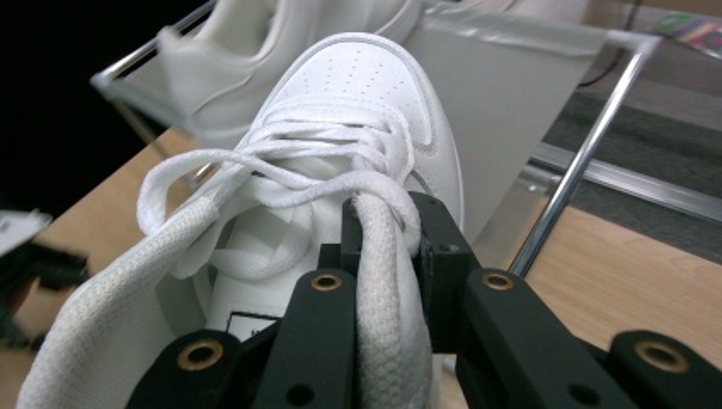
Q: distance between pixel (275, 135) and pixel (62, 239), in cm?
60 centimeters.
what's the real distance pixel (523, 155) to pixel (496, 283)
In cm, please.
20 centimeters.
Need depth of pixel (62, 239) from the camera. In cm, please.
56 centimeters.
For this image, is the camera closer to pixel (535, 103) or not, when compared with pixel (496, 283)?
No.
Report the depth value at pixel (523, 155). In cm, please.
25 centimeters.
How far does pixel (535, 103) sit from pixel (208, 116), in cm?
23 centimeters.
